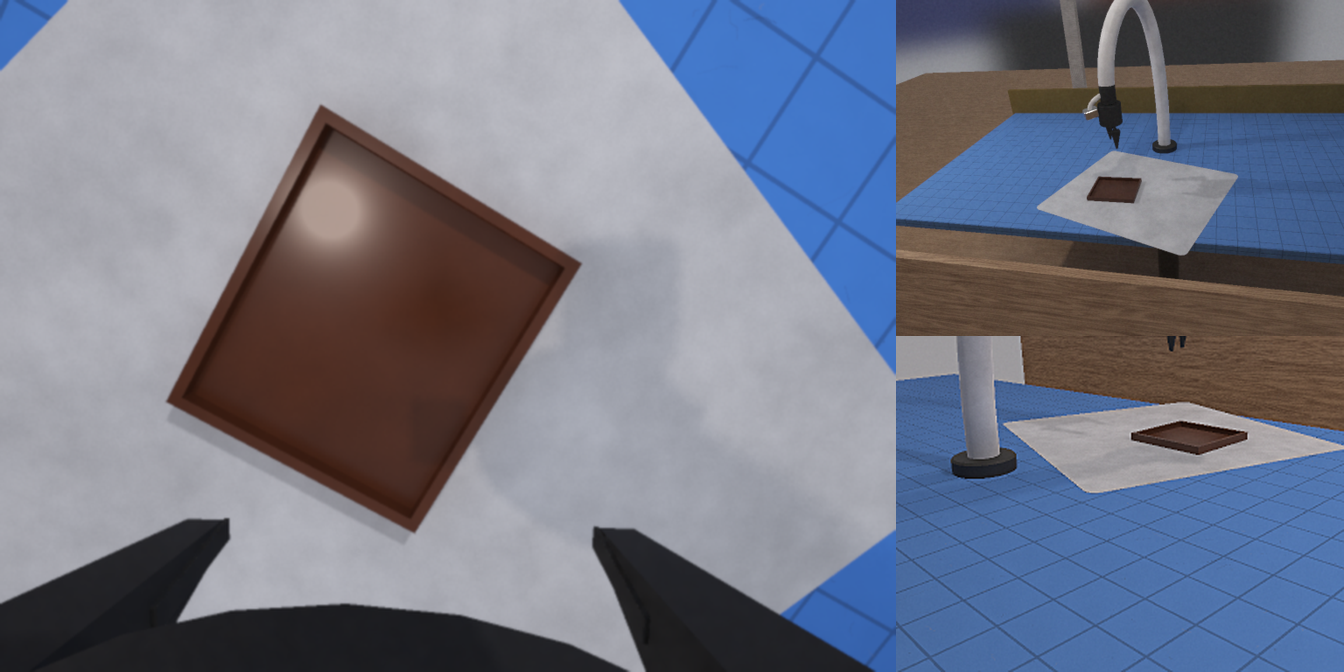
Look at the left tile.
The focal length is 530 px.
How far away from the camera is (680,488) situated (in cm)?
25.4

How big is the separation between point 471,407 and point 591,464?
64 mm

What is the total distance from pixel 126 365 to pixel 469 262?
6.39 inches

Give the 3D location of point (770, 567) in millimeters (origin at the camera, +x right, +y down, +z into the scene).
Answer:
(160, 115, 262)

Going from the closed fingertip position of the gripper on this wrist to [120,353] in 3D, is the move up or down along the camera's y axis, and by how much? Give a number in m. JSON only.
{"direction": "up", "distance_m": 0.029}

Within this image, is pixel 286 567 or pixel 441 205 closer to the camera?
pixel 441 205

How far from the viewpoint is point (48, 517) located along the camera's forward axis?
25.1 centimetres

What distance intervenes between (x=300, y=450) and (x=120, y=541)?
0.332 feet

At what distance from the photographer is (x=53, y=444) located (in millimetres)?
245

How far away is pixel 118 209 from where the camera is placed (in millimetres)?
228

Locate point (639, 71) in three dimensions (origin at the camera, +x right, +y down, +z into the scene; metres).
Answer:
(0.081, -0.112, 0.222)

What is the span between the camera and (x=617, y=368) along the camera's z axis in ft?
0.80

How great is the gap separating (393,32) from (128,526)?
25.6 centimetres

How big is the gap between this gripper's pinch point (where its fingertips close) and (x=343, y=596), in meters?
0.19

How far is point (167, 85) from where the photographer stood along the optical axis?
220 millimetres

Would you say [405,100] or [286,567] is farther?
[286,567]

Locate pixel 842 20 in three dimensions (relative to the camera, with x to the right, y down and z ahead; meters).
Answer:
(0.165, -0.132, 0.221)

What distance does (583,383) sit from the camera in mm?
244

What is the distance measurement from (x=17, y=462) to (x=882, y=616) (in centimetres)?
43.1

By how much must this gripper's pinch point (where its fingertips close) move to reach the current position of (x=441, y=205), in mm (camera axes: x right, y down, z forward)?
(4, -93, 129)

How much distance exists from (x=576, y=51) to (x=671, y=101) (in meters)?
0.05

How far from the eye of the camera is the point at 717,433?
25.0 cm

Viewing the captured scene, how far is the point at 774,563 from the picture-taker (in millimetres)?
261

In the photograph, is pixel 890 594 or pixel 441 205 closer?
pixel 441 205

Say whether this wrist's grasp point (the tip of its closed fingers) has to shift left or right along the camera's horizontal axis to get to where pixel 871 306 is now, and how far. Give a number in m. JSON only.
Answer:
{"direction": "right", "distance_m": 0.201}
